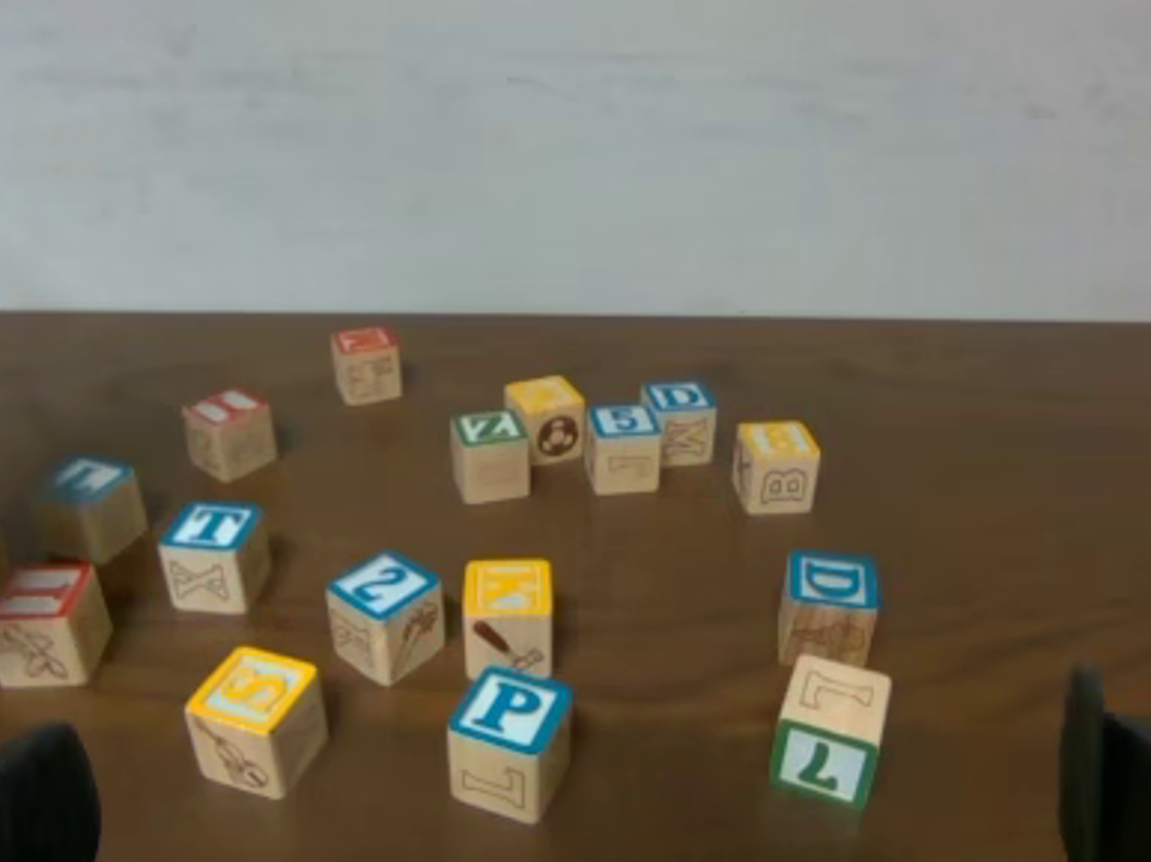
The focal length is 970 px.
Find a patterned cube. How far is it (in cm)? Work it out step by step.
Location: (383, 598)
Edge pixels: (339, 648), (438, 582)
Apparent size = √((438 - 339)² + (648 - 582)²) = 119 px
Actual size ≈ 4.4 cm
Distance from the camera = focal length · actual size / apparent size = 970 · 4.4 / 119 = 35.9 cm
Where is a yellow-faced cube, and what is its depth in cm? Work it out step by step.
Location: (773, 460)
Edge pixels: (776, 422), (776, 511)
Apparent size = 511 - 422 = 89 px
Actual size ≈ 4.0 cm
Distance from the camera = focal length · actual size / apparent size = 970 · 4.0 / 89 = 43.6 cm
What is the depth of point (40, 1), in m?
0.53
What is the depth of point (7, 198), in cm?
58.0
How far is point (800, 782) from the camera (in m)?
0.30
